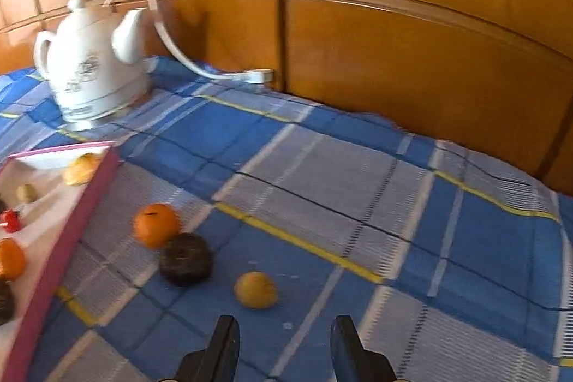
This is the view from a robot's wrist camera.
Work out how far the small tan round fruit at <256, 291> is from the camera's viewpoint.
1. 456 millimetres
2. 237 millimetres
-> 2. 237 millimetres
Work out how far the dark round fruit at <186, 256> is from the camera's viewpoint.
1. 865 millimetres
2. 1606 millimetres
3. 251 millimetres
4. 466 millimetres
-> 3. 251 millimetres
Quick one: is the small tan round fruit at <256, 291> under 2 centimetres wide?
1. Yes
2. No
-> 2. No
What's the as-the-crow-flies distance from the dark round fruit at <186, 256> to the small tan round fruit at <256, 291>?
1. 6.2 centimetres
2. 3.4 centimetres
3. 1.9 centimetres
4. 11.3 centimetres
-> 1. 6.2 centimetres
